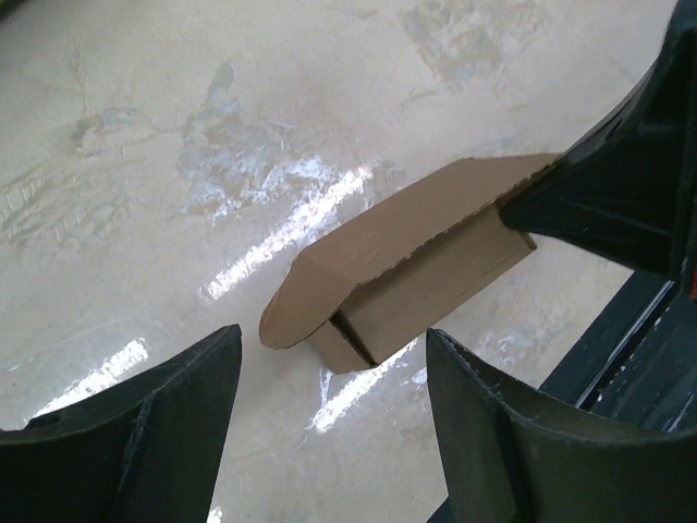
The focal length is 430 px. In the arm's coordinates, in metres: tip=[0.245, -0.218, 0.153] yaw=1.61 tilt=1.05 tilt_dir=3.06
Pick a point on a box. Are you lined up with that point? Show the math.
Box: pixel (437, 262)
Where the gripper would land if it went straight down: (295, 341)
Gap right in the picture: about 0.056 m
Gap up in the picture: about 0.036 m
Picture right, in the arm's axes = (cos(yaw), sin(yaw)) = (cos(1.61), sin(1.61)) = (-0.039, 0.999)
Picture up, in the arm's axes = (-sin(yaw), cos(yaw)) = (-0.999, -0.039)
Move = gap right * picture right + gap up * picture up = 0.056 * (-0.039, 0.999) + 0.036 * (-0.999, -0.039) = (-0.038, 0.055) m
Target = tip + move = (0.245, -0.218) + (-0.038, 0.055) = (0.207, -0.163) m
Distance to move = sqrt((-0.038)^2 + 0.055^2) = 0.067 m
Lined up (within 0.02 m)? 0.067 >= 0.02, so no
